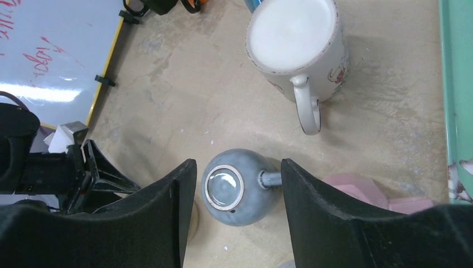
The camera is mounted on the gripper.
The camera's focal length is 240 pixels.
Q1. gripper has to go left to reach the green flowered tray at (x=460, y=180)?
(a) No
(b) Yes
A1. a

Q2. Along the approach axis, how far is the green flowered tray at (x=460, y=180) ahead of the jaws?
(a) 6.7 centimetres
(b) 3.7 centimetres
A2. b

